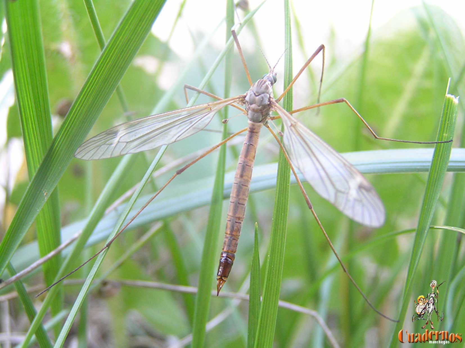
* **farther from lens, the crane fly located at x=292, y=146 or the spot at x=408, y=85:** spot at x=408, y=85
* **farther from lens, the spot at x=55, y=60 or the spot at x=364, y=195:** spot at x=55, y=60
* **spatial distance the spot at x=65, y=13 to the crane fly located at x=292, y=146 (centimeters):** 4.6
* **the spot at x=65, y=13 range from camera (centimeters):** 8.1
* **the spot at x=408, y=85–the spot at x=55, y=60 distance (centimeters):** 6.6
